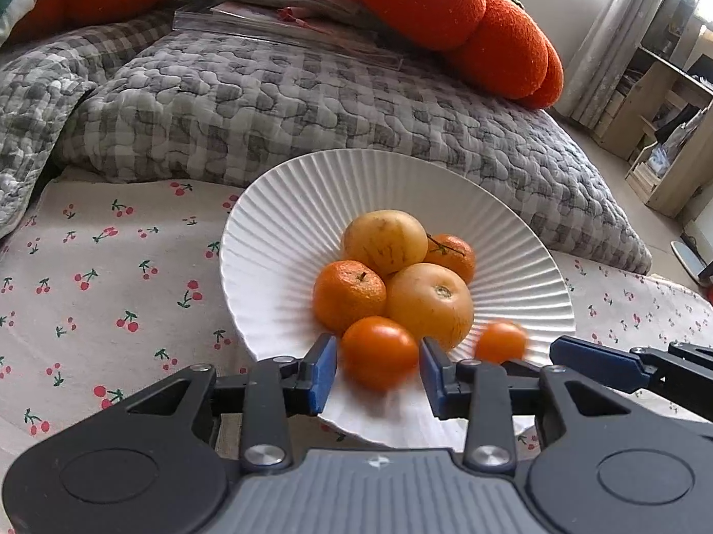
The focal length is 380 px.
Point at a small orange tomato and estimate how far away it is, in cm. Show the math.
Pixel: (380, 351)
Edges: (348, 330), (405, 380)
Span in the image = √((405 - 348)² + (380 - 330)²) = 76 px
True span ≈ 3.5 cm
Depth = focal length · true span / span in the image = 380 · 3.5 / 76 = 17.5 cm
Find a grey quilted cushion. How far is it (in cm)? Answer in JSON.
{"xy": [312, 110], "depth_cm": 26.2}
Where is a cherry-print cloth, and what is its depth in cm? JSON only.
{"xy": [108, 294], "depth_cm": 18.0}
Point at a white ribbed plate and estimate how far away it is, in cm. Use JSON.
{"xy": [286, 223], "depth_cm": 21.8}
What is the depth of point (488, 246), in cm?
26.3
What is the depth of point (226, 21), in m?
0.317
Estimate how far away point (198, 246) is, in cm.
22.0
